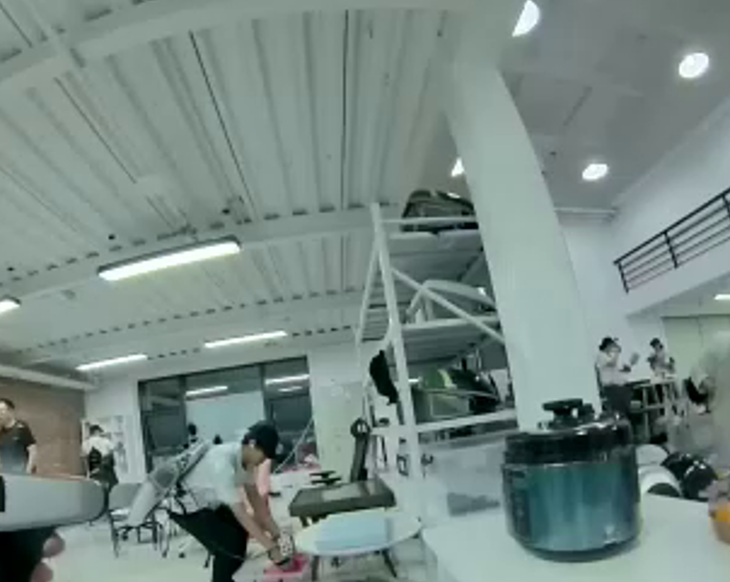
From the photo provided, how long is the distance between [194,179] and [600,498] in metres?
2.85

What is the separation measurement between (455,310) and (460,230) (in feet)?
1.36

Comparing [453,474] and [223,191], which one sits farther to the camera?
[223,191]

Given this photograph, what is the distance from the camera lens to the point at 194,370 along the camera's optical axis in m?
5.21

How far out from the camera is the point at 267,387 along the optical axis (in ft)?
18.06

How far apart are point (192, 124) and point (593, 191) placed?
7.71 metres

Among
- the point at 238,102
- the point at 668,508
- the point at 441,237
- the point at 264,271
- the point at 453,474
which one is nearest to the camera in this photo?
the point at 668,508

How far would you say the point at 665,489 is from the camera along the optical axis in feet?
3.38

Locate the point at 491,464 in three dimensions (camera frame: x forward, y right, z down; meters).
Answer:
(1.385, 0.557, 0.721)

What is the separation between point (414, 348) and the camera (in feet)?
6.43

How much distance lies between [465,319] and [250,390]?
4.69 meters

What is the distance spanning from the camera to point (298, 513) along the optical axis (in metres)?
1.76

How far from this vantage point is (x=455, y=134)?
179.2 cm

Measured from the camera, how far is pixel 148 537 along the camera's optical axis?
3.42 m

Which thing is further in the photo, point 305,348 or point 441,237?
point 305,348

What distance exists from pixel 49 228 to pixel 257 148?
1838mm

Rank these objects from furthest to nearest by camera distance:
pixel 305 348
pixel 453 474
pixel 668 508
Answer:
pixel 305 348 > pixel 453 474 > pixel 668 508

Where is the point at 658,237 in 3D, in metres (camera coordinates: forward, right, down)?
(6.131, 5.568, -1.332)

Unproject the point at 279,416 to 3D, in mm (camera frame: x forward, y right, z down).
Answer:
(5386, -1369, 1935)

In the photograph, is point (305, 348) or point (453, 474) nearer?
point (453, 474)

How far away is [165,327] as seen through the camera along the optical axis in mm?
4742

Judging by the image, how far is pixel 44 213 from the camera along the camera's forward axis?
231.4cm

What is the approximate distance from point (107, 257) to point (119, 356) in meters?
2.39
